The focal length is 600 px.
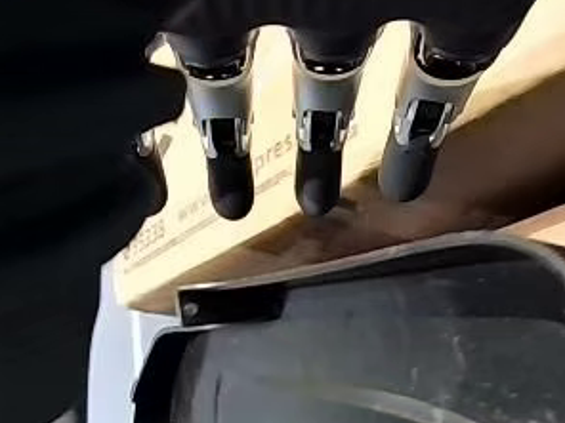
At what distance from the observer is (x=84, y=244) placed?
60mm

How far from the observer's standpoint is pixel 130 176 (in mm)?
64

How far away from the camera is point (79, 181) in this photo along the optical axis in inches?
2.30

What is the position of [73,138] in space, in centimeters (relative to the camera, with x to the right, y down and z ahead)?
(-1.8, -0.6, 5.5)

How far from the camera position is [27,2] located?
0.049 m

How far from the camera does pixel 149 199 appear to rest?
0.068 m

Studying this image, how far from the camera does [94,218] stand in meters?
0.060

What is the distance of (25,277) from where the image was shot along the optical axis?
56mm

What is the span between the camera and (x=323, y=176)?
17.2 cm

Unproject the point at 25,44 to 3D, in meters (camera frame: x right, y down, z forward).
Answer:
(-0.020, -0.013, 0.049)

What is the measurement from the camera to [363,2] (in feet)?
0.267

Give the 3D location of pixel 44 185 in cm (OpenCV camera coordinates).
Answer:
(-2.2, -0.2, 5.6)
